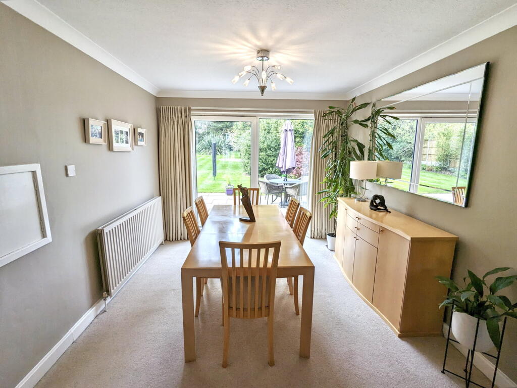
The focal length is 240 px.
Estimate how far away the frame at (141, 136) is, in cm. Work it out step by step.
Edges: (140, 127), (140, 146)
True size: about 24.2 cm
Size in the image = 146 - 127 = 19 px
Distance = focal length * true size / size in the image = 240 * 24.2 / 19 = 305.7 cm
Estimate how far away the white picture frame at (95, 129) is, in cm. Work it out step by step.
Edges: (95, 119), (95, 144)
True size: about 23.7 cm
Size in the image = 144 - 119 = 25 px
Distance = focal length * true size / size in the image = 240 * 23.7 / 25 = 227.5 cm
